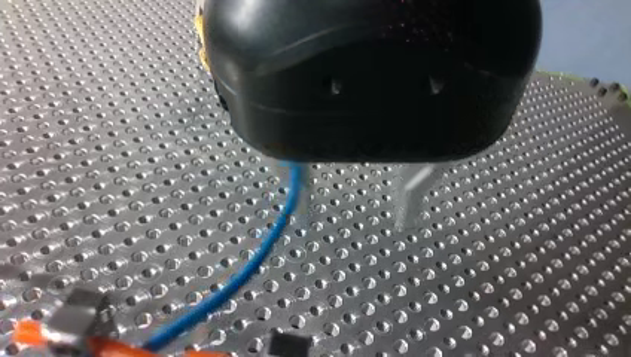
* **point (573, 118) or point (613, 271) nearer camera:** Point (613, 271).
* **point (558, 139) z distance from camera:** 20 in.
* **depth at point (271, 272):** 11 in.
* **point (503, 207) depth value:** 15 in.
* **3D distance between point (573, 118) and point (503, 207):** 10 in.
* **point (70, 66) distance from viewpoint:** 17 in.
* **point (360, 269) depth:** 12 in.
